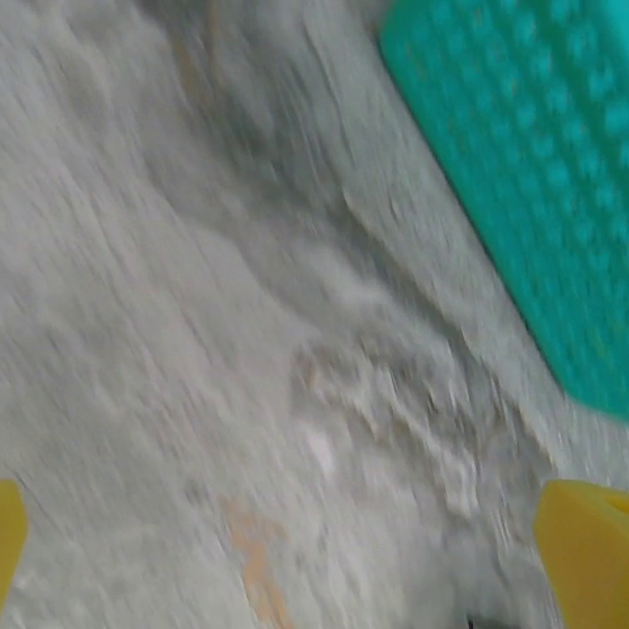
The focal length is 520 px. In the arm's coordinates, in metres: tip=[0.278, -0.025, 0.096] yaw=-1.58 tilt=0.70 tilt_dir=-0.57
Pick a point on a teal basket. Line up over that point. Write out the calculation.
Teal basket: at (545, 104)
Where the gripper would land: (175, 453)
Offset right in the image ≈ 0.090 m
Offset up in the image ≈ 0.104 m
Image right, in the arm's axes = (cos(yaw), sin(yaw)) = (cos(-1.58), sin(-1.58)) = (-0.009, -1.000)
Image up, in the arm's axes = (-sin(yaw), cos(yaw)) = (1.000, -0.009)
Move = offset right * image right + offset up * image up = 0.090 * (-0.009, -1.000) + 0.104 * (1.000, -0.009) = (0.103, -0.091) m
Target = tip + move = (0.278, -0.025) + (0.103, -0.091) = (0.381, -0.116) m
Distance to move = sqrt(0.103^2 + (-0.091)^2) = 0.137 m
Lined up before the move (within 0.02 m)? 0.137 >= 0.02, so no
